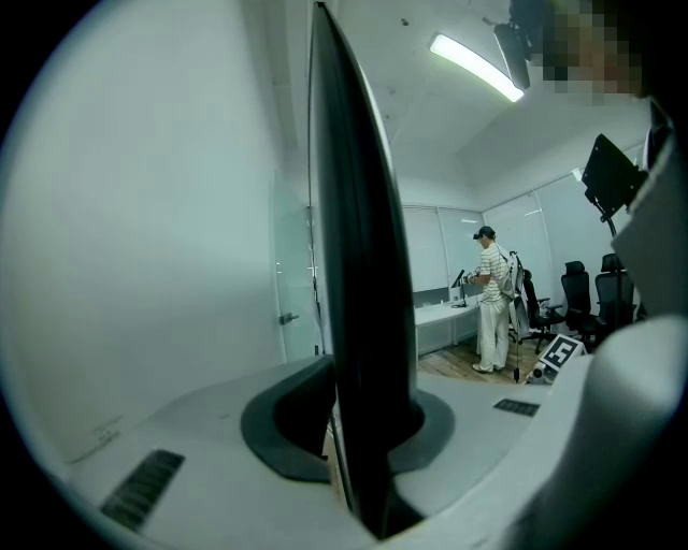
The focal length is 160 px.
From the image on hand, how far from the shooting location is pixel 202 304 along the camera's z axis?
441 millimetres

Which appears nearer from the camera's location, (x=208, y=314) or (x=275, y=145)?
(x=208, y=314)

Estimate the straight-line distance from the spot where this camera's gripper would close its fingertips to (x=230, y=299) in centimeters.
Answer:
72.1

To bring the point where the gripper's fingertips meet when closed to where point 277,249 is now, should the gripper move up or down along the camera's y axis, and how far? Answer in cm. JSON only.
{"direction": "up", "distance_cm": 25.8}

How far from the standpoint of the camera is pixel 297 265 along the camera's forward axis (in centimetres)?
163.9

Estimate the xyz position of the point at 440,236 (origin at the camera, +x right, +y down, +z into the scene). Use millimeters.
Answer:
(1521, -590, 2300)

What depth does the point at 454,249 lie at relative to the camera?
2.326 metres

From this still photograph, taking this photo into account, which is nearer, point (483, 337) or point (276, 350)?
point (276, 350)

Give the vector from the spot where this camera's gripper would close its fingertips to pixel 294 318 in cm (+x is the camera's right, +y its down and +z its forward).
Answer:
(-46.0, 35.3, 131.0)

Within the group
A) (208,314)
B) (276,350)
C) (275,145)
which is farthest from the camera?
(275,145)

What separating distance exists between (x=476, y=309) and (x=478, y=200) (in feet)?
7.229

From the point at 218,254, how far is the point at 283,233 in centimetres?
89.8

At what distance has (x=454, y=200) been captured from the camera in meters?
2.349

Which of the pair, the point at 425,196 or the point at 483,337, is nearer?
the point at 483,337

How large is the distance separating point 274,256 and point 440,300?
231.4cm

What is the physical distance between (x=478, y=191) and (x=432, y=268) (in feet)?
6.389

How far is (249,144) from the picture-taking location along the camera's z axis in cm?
80.0

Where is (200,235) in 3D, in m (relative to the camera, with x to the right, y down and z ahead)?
(-0.497, -0.134, 0.449)

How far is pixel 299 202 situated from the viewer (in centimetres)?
184.4

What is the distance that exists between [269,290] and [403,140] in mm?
2991

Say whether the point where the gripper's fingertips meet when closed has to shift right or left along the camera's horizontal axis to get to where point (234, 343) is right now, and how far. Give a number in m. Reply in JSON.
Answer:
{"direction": "left", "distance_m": 0.481}

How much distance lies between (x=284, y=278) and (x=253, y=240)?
51.4 centimetres

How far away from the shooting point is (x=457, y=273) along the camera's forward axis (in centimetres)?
231.7

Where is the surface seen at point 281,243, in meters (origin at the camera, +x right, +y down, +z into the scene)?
(-0.548, -0.273, 1.359)

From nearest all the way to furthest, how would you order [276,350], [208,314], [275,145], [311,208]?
[208,314], [276,350], [275,145], [311,208]

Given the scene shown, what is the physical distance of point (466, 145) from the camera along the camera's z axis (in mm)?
2110

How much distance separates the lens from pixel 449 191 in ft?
7.694
